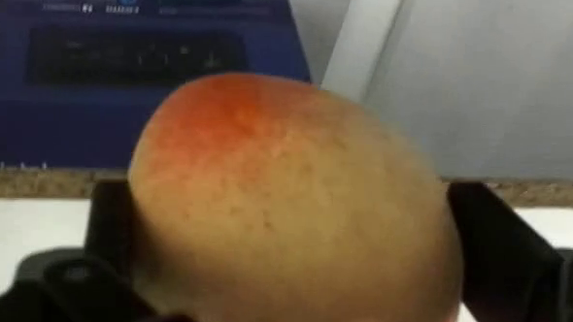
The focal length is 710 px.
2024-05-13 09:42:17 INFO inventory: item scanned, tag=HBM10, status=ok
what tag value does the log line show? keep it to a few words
HBM10
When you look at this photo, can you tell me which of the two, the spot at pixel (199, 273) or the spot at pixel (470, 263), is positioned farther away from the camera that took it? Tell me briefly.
Farther: the spot at pixel (470, 263)
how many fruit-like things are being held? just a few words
just one
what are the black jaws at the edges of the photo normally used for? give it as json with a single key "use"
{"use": "gripping and holding objects"}
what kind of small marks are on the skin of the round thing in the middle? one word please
speckles
